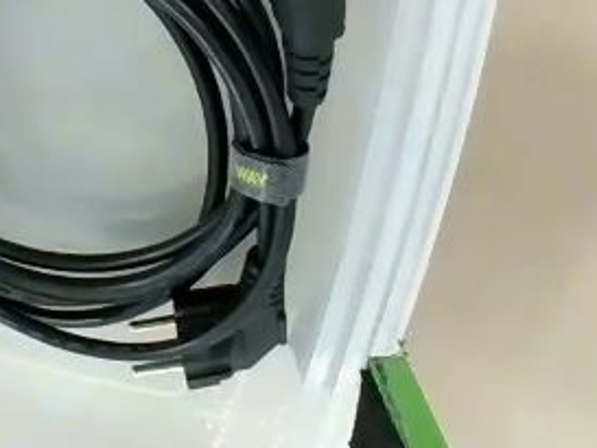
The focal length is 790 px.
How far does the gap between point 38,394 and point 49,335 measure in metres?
0.071

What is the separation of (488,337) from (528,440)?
64mm

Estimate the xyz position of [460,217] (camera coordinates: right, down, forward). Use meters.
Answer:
(0.060, -0.003, 0.288)

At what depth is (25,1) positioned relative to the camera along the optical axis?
24.3 centimetres

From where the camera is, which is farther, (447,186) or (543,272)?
(543,272)

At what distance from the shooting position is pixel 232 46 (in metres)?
0.212

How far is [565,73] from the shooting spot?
0.851ft

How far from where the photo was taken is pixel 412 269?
0.167m

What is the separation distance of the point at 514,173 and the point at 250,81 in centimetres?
11.3

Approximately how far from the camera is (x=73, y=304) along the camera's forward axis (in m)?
0.265

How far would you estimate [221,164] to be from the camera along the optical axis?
249 mm

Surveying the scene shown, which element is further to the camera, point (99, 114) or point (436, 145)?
point (99, 114)

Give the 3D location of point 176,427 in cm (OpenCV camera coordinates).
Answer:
(-5.1, 8.8, 33.1)

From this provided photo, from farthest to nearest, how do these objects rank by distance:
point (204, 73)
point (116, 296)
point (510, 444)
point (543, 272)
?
point (510, 444), point (543, 272), point (116, 296), point (204, 73)

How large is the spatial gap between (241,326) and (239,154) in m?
0.064

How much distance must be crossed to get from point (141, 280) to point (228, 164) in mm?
53

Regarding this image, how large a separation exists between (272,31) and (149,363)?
125mm

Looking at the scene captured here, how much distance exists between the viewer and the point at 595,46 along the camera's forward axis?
0.833ft

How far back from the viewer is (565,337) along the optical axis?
313mm

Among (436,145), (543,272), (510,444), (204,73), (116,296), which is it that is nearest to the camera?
(436,145)

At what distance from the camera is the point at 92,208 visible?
0.281 m

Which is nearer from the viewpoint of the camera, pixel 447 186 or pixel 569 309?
pixel 447 186

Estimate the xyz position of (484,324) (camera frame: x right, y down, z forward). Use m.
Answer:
(0.075, 0.039, 0.311)
